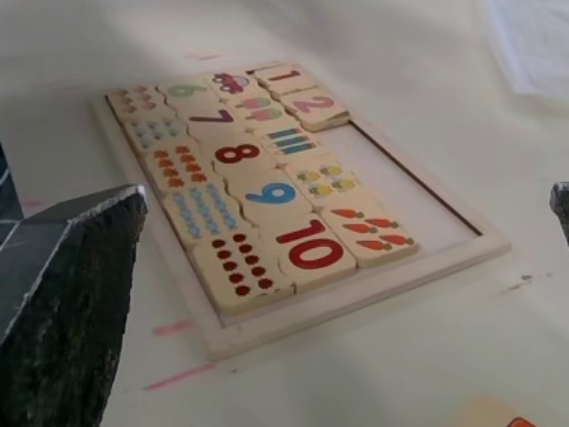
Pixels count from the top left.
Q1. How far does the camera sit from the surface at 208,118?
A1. 31.3cm

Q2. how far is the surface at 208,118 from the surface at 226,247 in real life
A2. 10.3cm

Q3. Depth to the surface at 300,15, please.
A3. 45.3cm

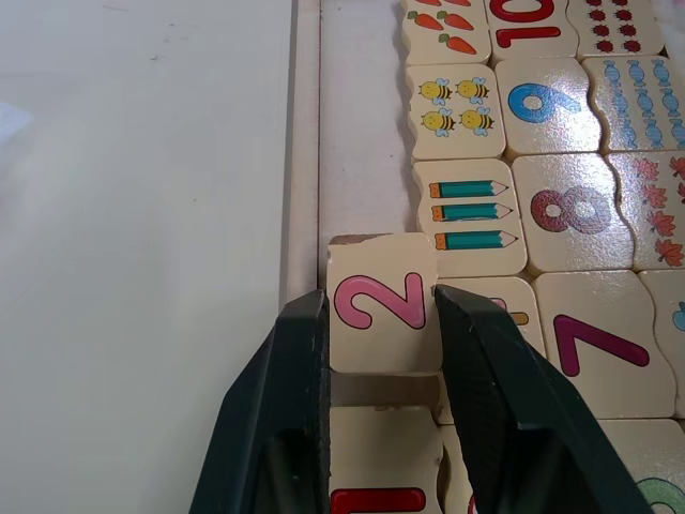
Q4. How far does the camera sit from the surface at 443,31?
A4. 14.1cm

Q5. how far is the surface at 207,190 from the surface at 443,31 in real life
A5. 9.4cm

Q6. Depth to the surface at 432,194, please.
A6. 11.9cm

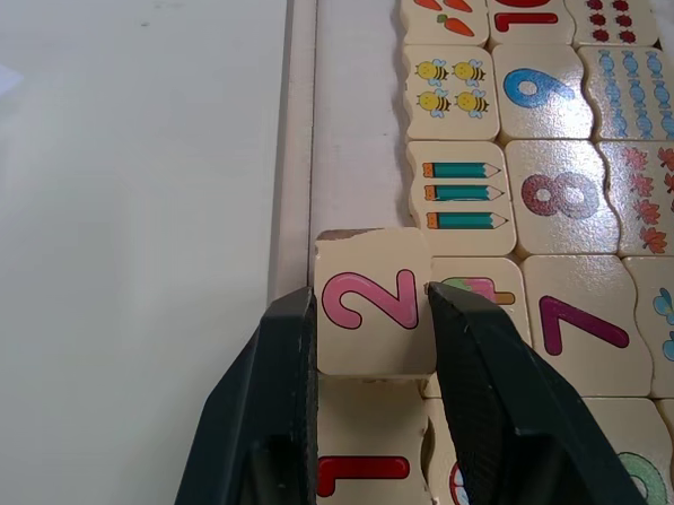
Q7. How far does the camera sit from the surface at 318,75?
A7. 14.3cm

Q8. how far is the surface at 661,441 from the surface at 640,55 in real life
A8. 11.6cm

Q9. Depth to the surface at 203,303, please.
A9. 11.8cm

